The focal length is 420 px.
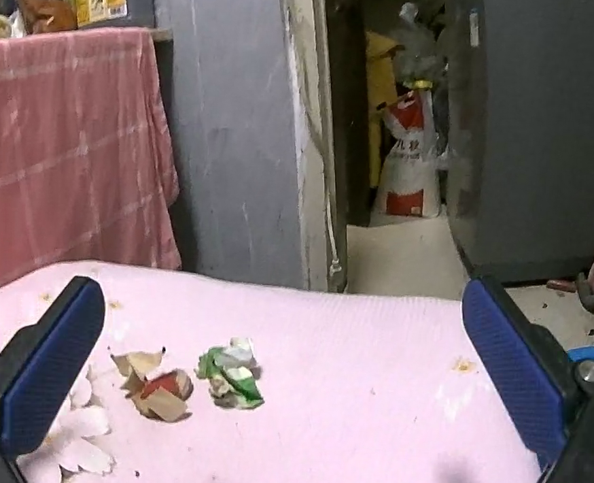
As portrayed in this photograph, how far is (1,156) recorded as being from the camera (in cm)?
34.6

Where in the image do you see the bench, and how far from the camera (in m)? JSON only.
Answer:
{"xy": [353, 445], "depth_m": 0.205}

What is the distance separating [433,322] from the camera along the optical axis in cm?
29.2

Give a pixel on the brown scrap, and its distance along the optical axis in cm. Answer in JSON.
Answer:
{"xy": [157, 387], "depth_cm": 23.3}

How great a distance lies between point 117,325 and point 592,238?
1.172 m

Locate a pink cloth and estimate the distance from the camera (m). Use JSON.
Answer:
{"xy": [1, 152], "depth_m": 0.345}

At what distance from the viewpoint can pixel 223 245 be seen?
2.605ft

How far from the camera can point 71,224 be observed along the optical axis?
1.529 feet

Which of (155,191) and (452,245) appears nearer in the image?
(155,191)

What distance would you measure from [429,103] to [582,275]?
2.809ft

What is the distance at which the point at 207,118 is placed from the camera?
2.235 feet

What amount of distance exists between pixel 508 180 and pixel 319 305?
0.829m

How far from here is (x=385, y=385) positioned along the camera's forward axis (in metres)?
0.242

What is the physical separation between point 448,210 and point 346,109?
533 mm

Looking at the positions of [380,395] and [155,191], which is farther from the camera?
[155,191]

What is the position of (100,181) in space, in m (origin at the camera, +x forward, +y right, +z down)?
(0.503, -0.259, -0.072)

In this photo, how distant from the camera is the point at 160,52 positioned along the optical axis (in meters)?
0.644

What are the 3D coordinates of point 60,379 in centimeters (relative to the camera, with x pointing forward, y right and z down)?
(8.3, -5.3, 3.5)

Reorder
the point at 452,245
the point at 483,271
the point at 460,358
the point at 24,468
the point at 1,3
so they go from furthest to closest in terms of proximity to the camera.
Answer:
the point at 452,245 → the point at 483,271 → the point at 1,3 → the point at 460,358 → the point at 24,468

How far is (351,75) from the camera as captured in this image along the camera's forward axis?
4.458 ft
